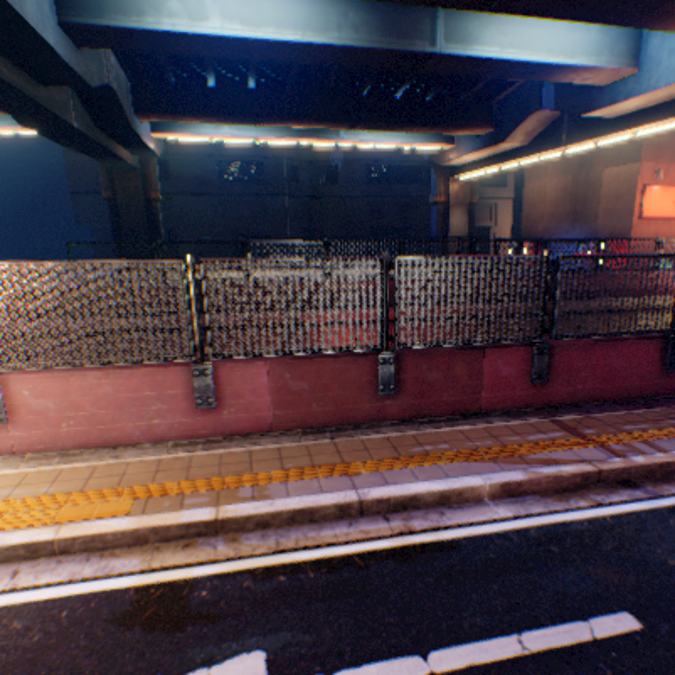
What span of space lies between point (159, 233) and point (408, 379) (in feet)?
109

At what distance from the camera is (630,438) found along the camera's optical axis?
6533 mm

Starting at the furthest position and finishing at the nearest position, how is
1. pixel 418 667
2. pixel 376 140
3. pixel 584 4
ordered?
pixel 376 140 > pixel 584 4 > pixel 418 667

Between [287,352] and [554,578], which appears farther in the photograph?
[287,352]

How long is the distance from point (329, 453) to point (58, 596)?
3103 millimetres

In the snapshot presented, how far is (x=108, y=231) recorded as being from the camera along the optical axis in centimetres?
5138

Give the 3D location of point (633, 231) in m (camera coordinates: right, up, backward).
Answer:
(15.82, 5.49, -28.12)

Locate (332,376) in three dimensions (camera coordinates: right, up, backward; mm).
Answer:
(-37, -559, -7191)

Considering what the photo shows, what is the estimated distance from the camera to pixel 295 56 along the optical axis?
18111 millimetres

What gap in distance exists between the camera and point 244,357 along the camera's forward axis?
6738 millimetres

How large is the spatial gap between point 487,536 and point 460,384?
2.97 m

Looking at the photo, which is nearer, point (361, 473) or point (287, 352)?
point (361, 473)

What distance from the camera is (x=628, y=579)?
4.05 metres

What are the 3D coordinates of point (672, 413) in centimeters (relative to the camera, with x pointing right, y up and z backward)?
(498, -114, -747)

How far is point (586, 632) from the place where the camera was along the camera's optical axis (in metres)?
3.51

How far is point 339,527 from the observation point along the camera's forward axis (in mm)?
5095

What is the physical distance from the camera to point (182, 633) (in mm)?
3779

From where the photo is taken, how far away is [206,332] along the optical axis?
1727 cm

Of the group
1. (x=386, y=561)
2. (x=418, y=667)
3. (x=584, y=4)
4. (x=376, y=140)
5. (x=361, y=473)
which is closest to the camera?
(x=418, y=667)

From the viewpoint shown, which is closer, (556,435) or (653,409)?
(556,435)

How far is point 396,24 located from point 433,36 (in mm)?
1194

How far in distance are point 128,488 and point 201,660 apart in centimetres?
261

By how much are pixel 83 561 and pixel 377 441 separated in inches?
137
